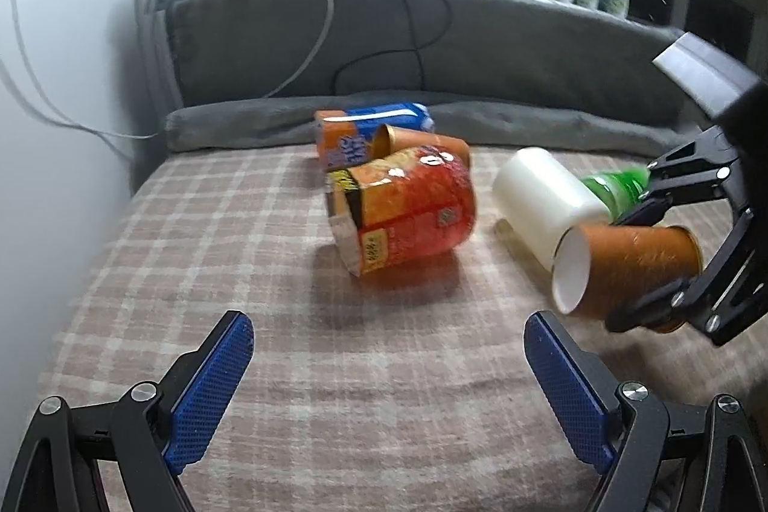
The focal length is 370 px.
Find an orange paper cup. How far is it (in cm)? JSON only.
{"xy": [390, 139], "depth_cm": 32.5}
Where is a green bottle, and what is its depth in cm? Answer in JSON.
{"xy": [618, 191], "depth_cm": 28.3}
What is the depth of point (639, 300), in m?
0.167
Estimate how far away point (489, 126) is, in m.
0.460
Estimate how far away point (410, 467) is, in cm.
16.5
